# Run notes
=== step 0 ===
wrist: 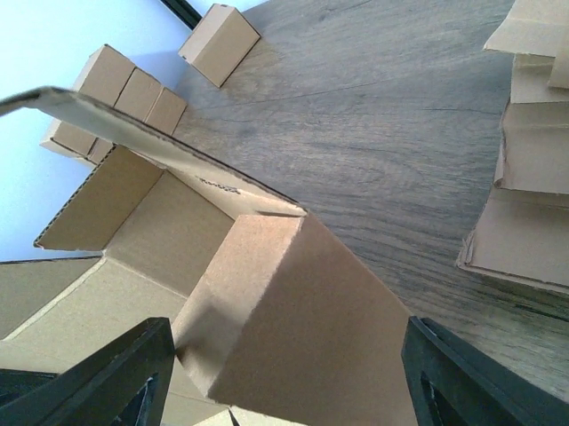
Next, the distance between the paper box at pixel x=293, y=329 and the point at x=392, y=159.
In the real scene, the paper box at pixel x=293, y=329 and the point at x=392, y=159 are separated by 9.4 inches, point to point.
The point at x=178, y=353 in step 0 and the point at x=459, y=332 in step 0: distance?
From the point at x=178, y=353 in step 0 to the point at x=459, y=332 in step 0 it is 7.3 inches.
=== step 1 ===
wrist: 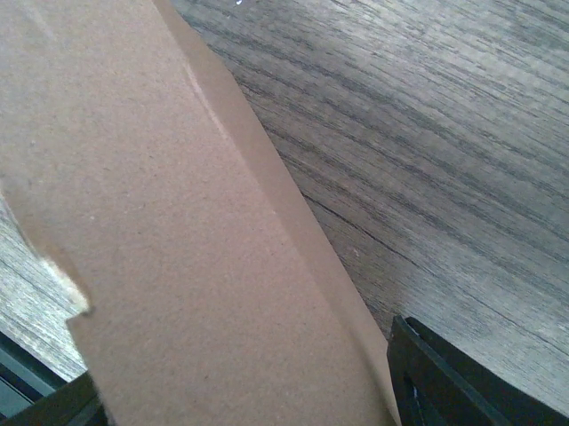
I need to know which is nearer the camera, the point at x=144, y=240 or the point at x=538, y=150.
Checking the point at x=144, y=240 against the point at x=538, y=150, the one with less depth is the point at x=144, y=240.
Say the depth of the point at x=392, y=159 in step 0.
The camera's distance to the point at x=392, y=159 in step 0 comes out to 11.9 inches.
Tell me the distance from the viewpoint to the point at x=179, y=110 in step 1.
The distance between the lens and the point at x=179, y=110 in step 1 is 3.4 inches.
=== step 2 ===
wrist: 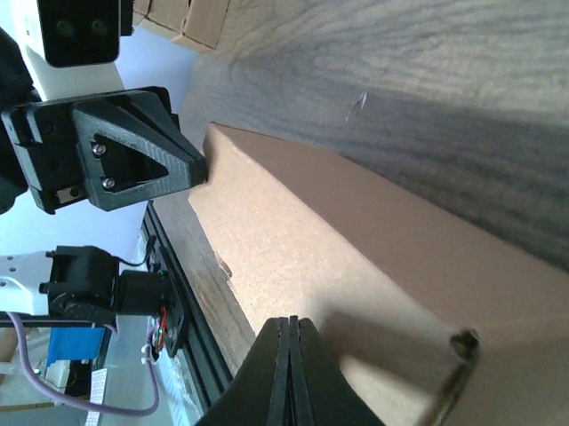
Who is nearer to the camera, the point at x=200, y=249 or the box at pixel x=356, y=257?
Of the box at pixel x=356, y=257 and the point at x=200, y=249, the one nearer the lens is the box at pixel x=356, y=257.
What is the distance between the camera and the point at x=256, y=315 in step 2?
Relative to the camera, the point at x=256, y=315 in step 2 sits at a depth of 5.0 inches.
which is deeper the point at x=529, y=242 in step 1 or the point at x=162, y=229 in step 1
Given the point at x=529, y=242 in step 1 and the point at x=162, y=229 in step 1, the farther one from the lens is the point at x=529, y=242 in step 1.
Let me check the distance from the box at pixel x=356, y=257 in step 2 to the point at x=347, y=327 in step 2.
Going straight from the box at pixel x=356, y=257 in step 2 to the point at x=347, y=327 in step 2 covers 0.7 inches.
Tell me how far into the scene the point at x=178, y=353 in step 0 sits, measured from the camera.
The distance from the camera to the point at x=178, y=353 in step 0 is 3.9 inches.
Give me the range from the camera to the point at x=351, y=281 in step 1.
The point at x=351, y=281 in step 1 lies at roughly 6.9 inches from the camera.
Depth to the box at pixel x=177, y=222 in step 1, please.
Measured from the camera, the box at pixel x=177, y=222 in step 1 is 3.0 inches away.
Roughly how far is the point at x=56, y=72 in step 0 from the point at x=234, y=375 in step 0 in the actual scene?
Going straight from the point at x=56, y=72 in step 0 to the point at x=234, y=375 in step 0 covers 30.2 inches.
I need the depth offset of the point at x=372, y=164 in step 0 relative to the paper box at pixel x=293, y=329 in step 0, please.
Subtracting the depth of the paper box at pixel x=293, y=329 in step 0 from that of the point at x=372, y=164 in step 0 gives 8.6 inches.
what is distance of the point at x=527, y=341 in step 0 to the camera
From where the picture was taken, the point at x=527, y=341 in step 0 is about 7.5 inches away.
